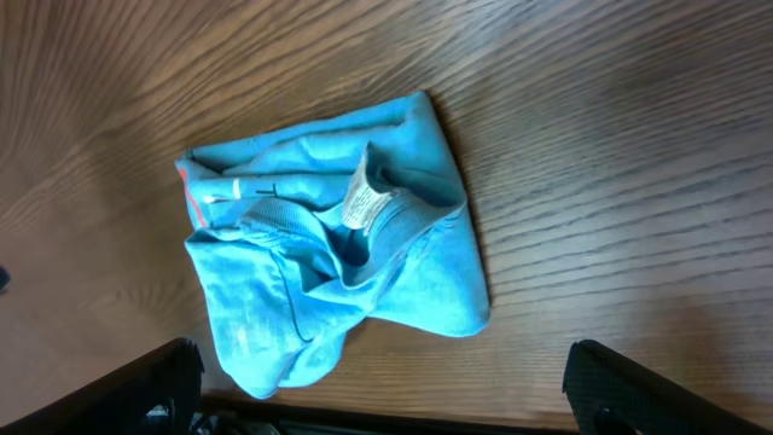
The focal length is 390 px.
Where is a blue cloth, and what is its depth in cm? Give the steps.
Position in the image: (298, 276)
Endpoints: (298, 125), (355, 324)
Apparent size = √((355 − 298)² + (324 − 125)²) = 207 px
Actual size ≈ 13.2 cm
Distance = focal length × actual size ÷ apparent size = 390 × 13.2 ÷ 207 = 24.9 cm
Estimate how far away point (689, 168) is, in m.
0.174
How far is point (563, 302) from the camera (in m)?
0.238
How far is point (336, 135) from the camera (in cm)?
21.9
